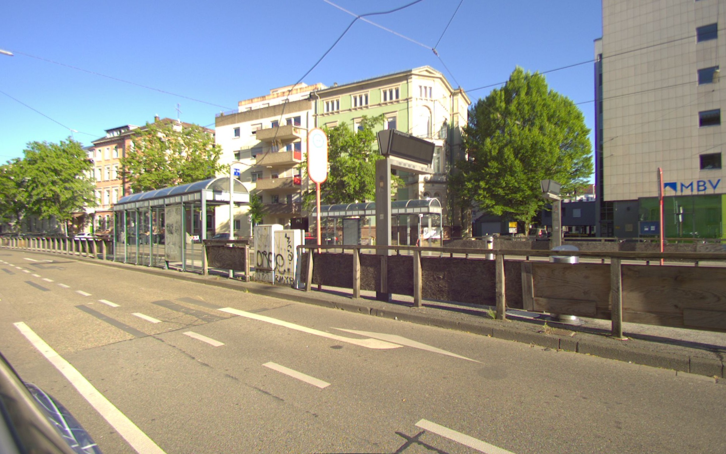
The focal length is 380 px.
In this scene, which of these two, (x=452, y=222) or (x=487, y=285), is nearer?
(x=487, y=285)

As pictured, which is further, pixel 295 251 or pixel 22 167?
pixel 22 167

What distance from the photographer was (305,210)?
1619 inches

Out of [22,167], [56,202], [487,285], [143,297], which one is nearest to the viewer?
[487,285]

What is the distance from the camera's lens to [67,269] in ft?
50.8

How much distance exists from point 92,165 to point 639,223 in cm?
7265

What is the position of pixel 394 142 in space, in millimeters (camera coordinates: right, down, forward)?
(705, -1548, 7248)

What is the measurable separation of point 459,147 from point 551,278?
36156 mm

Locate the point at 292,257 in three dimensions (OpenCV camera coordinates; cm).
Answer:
(-149, 72, 871)

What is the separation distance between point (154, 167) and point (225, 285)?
39.8 m

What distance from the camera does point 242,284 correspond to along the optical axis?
954 centimetres

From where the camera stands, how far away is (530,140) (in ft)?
93.0

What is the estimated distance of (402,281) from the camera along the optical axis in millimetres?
6714

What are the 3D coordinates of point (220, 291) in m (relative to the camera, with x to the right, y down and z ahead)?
(-3.38, 1.58, 9.34)

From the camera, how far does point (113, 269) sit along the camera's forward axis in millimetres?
14891

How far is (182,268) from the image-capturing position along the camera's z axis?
14183 millimetres

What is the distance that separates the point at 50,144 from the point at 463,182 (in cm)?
5836

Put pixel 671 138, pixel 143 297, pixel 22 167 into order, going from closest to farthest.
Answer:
pixel 143 297, pixel 671 138, pixel 22 167

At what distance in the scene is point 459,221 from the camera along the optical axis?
40046 mm

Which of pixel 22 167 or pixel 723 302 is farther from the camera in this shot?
pixel 22 167

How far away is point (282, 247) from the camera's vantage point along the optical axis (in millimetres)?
9016

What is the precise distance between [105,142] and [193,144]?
26080 millimetres

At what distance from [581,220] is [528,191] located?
139 feet
